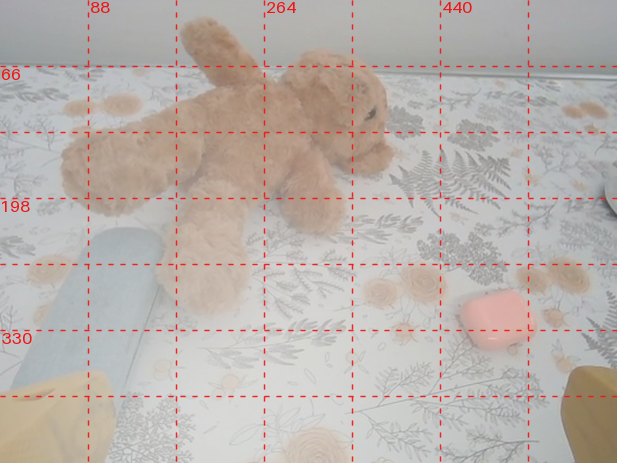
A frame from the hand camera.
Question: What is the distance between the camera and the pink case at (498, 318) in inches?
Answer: 14.3

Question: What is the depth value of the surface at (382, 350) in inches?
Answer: 14.0

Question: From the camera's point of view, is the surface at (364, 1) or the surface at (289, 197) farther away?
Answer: surface at (364, 1)

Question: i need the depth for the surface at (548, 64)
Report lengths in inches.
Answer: 28.3

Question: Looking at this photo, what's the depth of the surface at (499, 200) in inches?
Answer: 18.9

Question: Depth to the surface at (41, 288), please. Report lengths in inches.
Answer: 14.0

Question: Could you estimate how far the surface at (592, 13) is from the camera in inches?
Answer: 26.1

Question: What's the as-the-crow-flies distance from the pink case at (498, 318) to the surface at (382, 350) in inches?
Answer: 3.8

